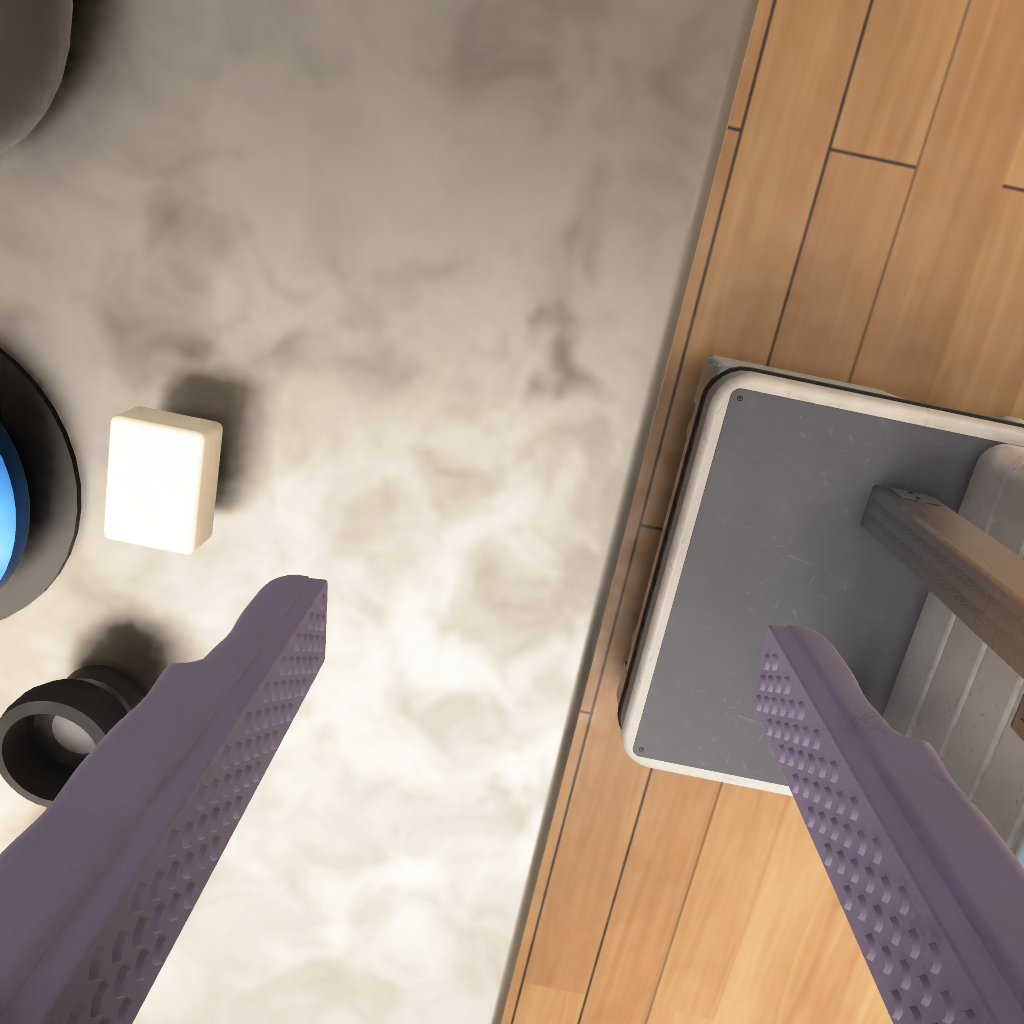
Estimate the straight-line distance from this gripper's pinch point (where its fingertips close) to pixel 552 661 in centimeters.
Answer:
38.6

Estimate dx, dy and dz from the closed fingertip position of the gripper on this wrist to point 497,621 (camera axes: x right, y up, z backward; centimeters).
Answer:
(-1.5, -4.2, -37.3)

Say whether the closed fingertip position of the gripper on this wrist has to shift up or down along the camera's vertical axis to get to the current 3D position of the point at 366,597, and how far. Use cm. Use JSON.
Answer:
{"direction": "down", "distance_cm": 2.8}

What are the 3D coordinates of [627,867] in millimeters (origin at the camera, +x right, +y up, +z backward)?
(200, -617, -1540)

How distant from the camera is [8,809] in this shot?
0.597 m

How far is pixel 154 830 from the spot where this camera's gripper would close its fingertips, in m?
0.085

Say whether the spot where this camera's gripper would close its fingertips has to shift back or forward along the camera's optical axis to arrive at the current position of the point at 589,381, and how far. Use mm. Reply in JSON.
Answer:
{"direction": "forward", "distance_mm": 328}

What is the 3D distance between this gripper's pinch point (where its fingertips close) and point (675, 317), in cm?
35.4

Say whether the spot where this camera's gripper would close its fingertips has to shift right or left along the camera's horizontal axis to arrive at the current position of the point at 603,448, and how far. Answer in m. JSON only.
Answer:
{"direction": "right", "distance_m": 0.046}

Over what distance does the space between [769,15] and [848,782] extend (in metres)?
1.260

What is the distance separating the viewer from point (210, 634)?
55.1cm

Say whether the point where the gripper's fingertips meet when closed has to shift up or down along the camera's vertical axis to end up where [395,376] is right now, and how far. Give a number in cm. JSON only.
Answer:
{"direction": "up", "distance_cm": 10.0}

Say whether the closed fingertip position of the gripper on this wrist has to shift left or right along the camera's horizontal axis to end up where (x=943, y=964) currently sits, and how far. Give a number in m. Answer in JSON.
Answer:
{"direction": "right", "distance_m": 0.038}

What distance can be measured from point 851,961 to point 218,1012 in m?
1.317

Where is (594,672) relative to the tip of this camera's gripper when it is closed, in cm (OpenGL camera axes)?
(12.7, -23.5, -126.5)

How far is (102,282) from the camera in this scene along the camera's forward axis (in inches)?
19.28

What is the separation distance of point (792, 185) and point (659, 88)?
84.4 cm

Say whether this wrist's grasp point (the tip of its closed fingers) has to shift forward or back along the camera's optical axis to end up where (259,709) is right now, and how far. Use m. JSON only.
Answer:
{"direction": "back", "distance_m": 0.041}

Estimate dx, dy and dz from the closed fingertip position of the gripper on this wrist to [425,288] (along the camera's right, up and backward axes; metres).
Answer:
(-0.053, 0.146, -0.317)

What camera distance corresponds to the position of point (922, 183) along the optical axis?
1.194m
